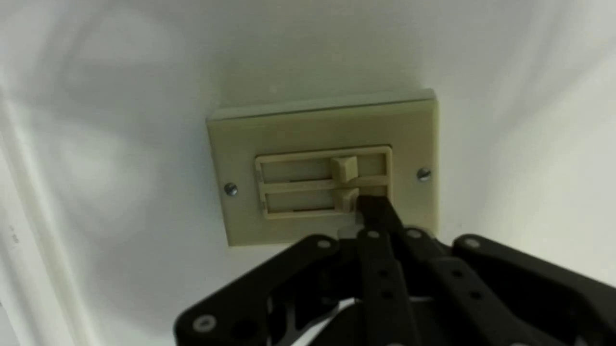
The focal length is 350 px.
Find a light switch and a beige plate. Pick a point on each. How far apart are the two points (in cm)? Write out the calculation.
Light switch: at (323, 172), depth ≈ 17.3 cm
Beige plate: at (288, 132), depth ≈ 17.1 cm
Offset across the image ≈ 2.5 cm
Depth offset = 17.3 - 17.1 = 0.2 cm
Total distance = √(offset across the image² + depth offset²) = √(2.5² + 0.2²) = 2.5 cm
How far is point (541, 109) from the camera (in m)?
0.200
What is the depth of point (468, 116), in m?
0.204
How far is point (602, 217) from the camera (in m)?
0.218
